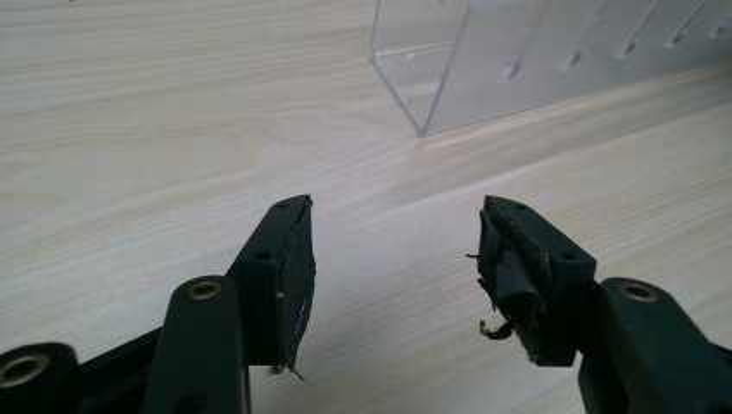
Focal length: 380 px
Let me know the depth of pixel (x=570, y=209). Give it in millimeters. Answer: 183 millimetres
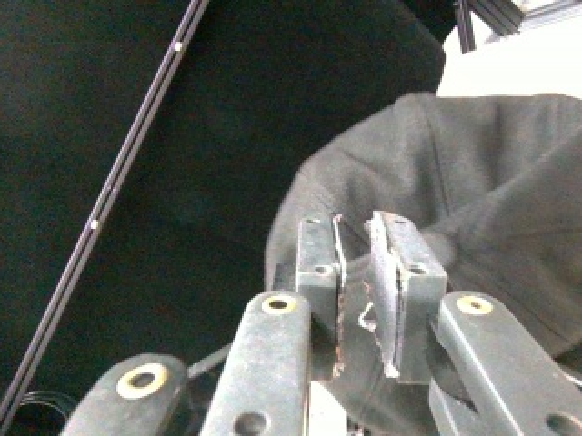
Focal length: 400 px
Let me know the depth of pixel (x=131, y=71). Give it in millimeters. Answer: 1073 millimetres
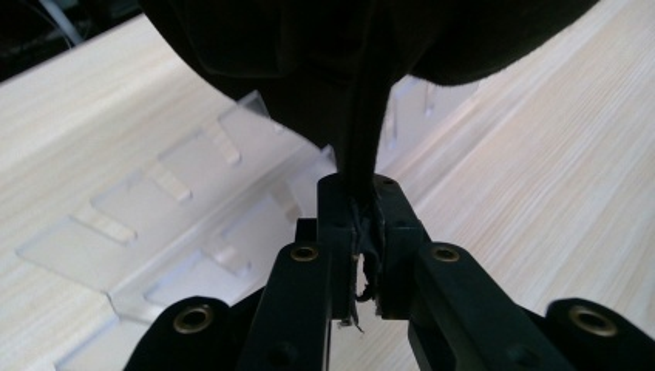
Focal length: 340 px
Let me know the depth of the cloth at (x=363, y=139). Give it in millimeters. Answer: 87 millimetres
